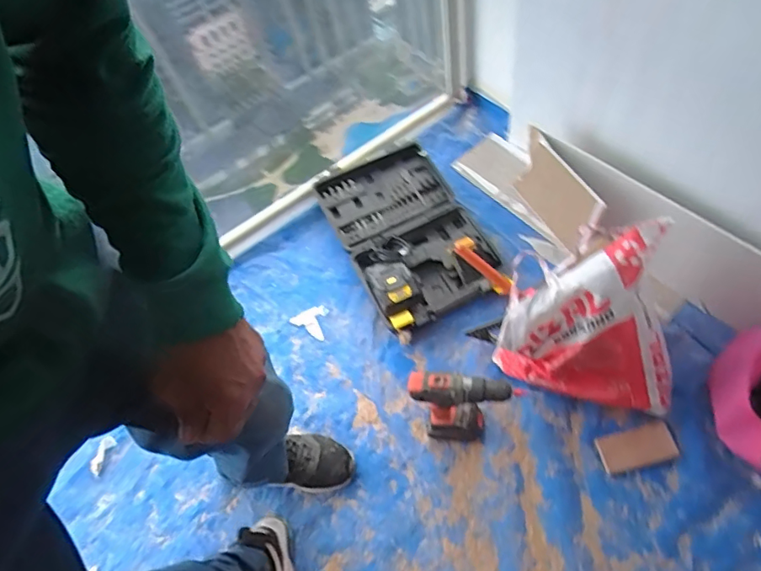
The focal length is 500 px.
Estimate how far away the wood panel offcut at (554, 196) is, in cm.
126.0
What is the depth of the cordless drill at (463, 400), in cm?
100.4
